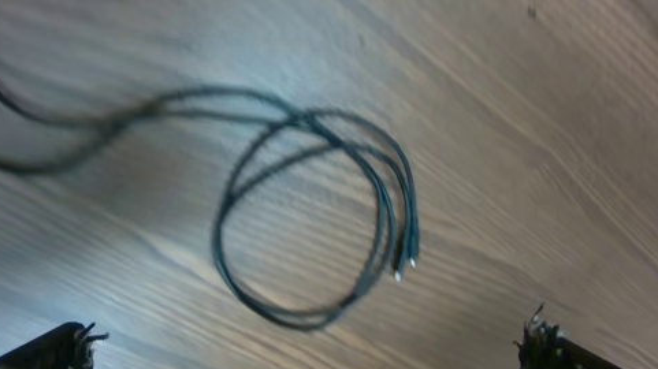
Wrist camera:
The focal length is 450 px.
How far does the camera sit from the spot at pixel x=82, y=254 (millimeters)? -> Around 280 mm.
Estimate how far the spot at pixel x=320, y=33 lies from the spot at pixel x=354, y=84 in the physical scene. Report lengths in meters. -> Around 0.043 m.
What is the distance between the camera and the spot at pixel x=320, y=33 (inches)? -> Around 12.2 in.
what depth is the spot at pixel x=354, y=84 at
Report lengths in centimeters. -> Around 32.7 cm.
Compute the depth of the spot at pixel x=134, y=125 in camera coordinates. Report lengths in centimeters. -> Around 27.8 cm.
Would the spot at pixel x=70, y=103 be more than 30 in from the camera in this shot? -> No.
